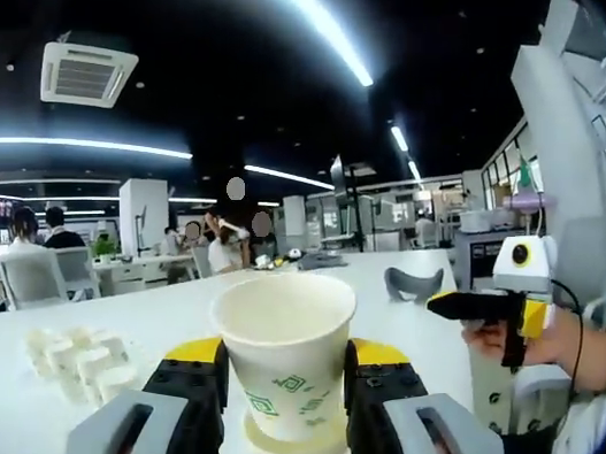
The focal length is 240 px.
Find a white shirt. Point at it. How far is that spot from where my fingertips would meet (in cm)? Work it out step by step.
Where the fingertips would meet: pixel (286, 324), depth ≈ 12.4 cm
White shirt: pixel (221, 255), depth ≈ 177.9 cm
Ahead = object depth − fingertip depth = 177.9 − 12.4 = 165.5 cm
Right of the fingertips ≈ -52.4 cm
Down from the fingertips ≈ 14.1 cm
Distance = √(ahead² + right² + down²) = √(165.5² + (-52.4)² + 14.1²) = 174.2 cm
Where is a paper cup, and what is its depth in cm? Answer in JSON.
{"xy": [283, 322], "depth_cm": 12.9}
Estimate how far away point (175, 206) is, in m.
5.099
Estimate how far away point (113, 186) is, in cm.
451.2
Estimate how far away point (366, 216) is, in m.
4.797
